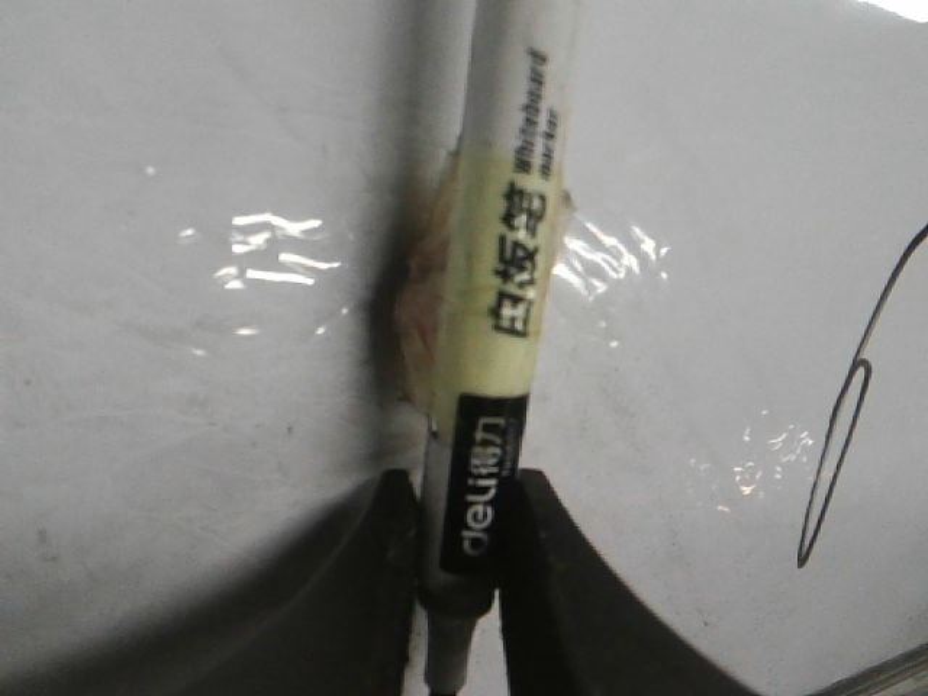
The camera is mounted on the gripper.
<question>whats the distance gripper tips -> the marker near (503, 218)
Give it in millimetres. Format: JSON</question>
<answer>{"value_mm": 55}</answer>
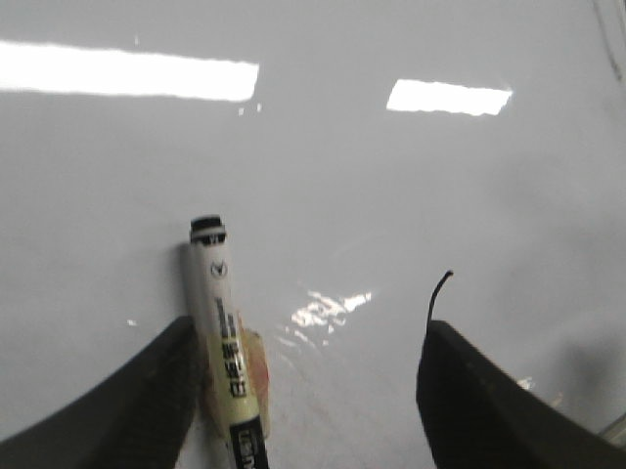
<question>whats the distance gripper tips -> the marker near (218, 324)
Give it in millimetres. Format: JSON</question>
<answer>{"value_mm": 89}</answer>
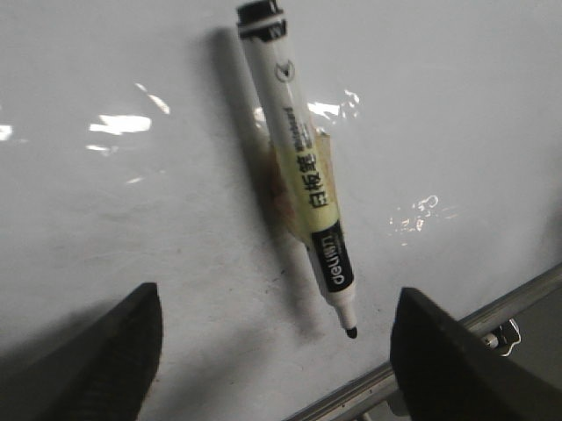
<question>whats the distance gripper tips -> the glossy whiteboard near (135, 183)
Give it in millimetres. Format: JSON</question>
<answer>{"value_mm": 63}</answer>
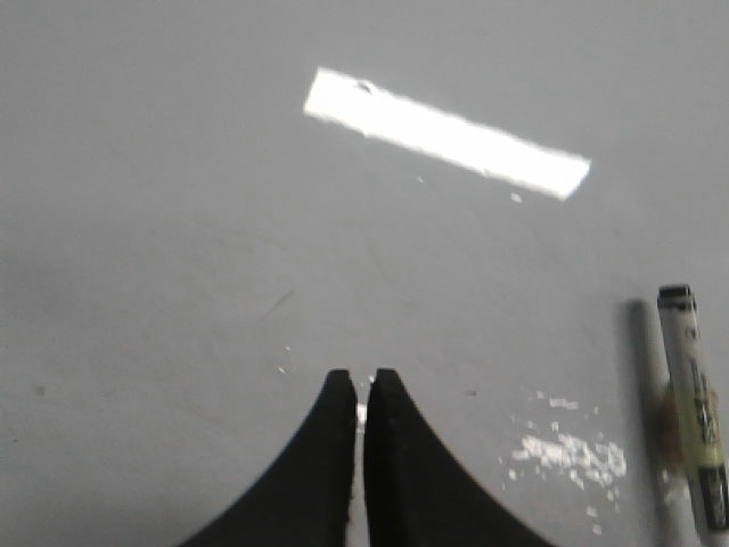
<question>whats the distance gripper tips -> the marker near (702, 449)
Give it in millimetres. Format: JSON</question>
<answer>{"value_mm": 186}</answer>
